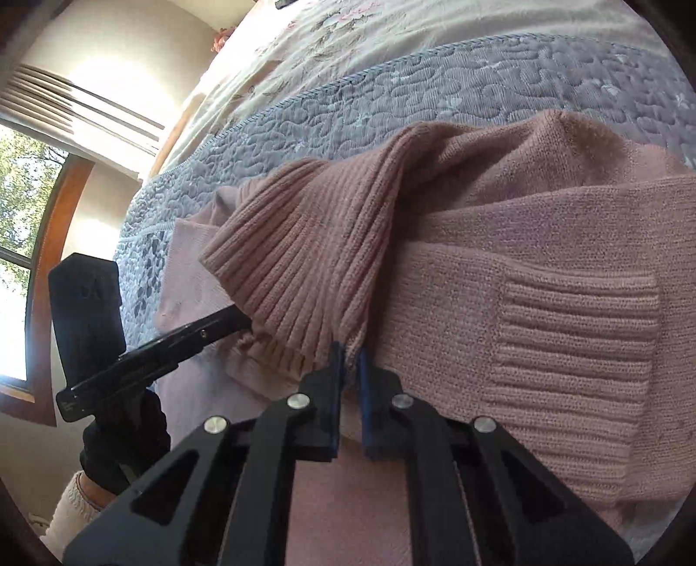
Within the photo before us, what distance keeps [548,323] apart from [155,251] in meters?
0.534

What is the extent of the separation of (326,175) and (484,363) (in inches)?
5.18

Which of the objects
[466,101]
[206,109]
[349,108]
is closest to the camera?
[466,101]

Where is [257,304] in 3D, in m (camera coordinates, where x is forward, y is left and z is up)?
(0.146, 0.053, -0.011)

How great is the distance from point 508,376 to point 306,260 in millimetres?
111

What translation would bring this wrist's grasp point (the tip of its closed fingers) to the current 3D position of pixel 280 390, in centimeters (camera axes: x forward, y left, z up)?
(3.3, 4.7, -3.2)

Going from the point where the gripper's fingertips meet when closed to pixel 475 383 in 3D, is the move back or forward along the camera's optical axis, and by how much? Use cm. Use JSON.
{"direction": "back", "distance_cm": 3.0}

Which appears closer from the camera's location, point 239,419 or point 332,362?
point 332,362

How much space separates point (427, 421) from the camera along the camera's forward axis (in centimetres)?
6.8

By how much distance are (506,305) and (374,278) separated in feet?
0.198

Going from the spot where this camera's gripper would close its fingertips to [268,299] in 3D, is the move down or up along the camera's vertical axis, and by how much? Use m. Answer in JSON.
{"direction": "up", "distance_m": 0.029}

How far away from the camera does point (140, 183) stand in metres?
0.970

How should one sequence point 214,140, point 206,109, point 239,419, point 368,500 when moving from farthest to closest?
point 206,109, point 214,140, point 239,419, point 368,500

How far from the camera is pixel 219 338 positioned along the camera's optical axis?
0.167 meters

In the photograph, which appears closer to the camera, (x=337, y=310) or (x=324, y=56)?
(x=337, y=310)

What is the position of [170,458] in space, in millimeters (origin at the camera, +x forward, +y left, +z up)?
(49, 49, -47)

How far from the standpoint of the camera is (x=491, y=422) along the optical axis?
0.213ft

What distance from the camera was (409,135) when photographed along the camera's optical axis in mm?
130

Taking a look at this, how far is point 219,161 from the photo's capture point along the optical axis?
337 millimetres

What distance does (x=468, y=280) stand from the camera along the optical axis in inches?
4.46

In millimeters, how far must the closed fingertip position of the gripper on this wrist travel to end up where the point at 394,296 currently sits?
38

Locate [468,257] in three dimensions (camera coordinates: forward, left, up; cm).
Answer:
(11.6, -5.6, 1.3)

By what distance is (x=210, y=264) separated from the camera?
0.145 meters

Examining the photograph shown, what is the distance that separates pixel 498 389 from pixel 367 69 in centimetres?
31.5

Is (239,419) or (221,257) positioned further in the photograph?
(239,419)

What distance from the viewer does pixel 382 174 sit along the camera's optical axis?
0.128 meters

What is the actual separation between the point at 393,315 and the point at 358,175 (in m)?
0.076
